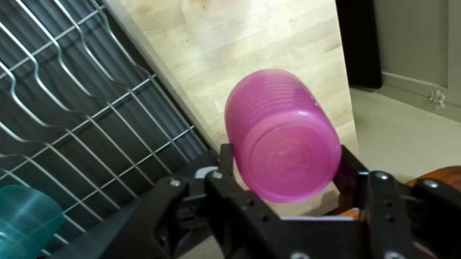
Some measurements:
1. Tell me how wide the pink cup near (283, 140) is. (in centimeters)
roughly 5.4 cm
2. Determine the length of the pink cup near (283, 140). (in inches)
roughly 3.6 in
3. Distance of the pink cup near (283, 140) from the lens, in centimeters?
roughly 13.9 cm
